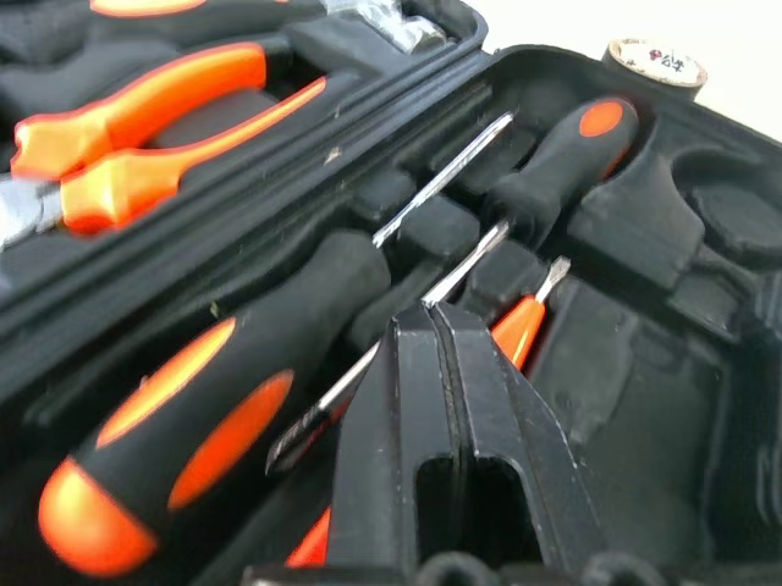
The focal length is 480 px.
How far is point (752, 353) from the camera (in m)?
0.13
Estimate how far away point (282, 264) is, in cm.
11.9
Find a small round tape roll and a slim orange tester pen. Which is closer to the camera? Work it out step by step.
Small round tape roll: pixel (656, 62), depth: about 20.6 cm
Slim orange tester pen: pixel (519, 327), depth: about 11.4 cm
Compare the depths: 11.4 < 20.6
Closer: slim orange tester pen
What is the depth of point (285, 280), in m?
0.12
